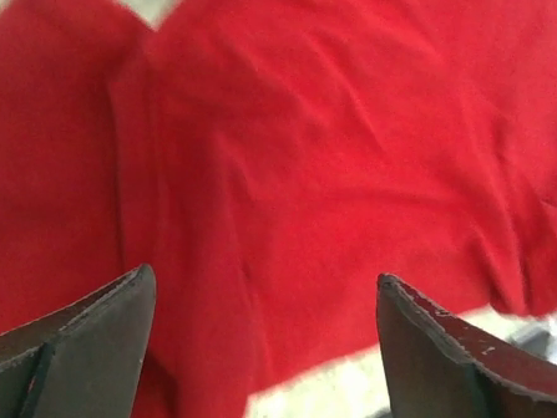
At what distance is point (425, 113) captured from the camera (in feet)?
1.108

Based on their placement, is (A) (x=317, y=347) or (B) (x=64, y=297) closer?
(B) (x=64, y=297)

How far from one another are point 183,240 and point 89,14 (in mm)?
101

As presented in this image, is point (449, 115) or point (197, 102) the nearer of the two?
point (197, 102)

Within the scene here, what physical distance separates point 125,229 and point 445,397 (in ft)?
0.557

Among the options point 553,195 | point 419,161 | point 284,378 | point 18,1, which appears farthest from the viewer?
point 553,195

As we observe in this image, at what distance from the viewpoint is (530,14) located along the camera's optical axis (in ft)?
1.275

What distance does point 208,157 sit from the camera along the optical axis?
0.227 metres

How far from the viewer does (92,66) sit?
0.204 meters

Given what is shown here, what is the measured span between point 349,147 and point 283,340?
0.428 feet

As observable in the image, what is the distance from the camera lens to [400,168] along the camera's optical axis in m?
0.336

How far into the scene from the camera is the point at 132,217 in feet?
0.721

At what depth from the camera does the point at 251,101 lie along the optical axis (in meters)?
0.249

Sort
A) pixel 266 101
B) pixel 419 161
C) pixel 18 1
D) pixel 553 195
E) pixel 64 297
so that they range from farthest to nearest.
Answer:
1. pixel 553 195
2. pixel 419 161
3. pixel 266 101
4. pixel 64 297
5. pixel 18 1

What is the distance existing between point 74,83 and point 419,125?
0.742 feet

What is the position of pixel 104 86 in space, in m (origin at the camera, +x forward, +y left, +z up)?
(0.209, 0.074, 0.052)

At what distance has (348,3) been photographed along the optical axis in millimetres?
273

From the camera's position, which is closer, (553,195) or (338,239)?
(338,239)

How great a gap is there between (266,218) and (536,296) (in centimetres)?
34.5

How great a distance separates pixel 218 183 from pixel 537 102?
34.5 centimetres

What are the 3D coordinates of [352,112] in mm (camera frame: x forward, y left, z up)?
(298, -45, 58)

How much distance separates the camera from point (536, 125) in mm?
446

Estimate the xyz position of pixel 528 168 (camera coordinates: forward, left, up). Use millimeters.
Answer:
(458, -237, 38)
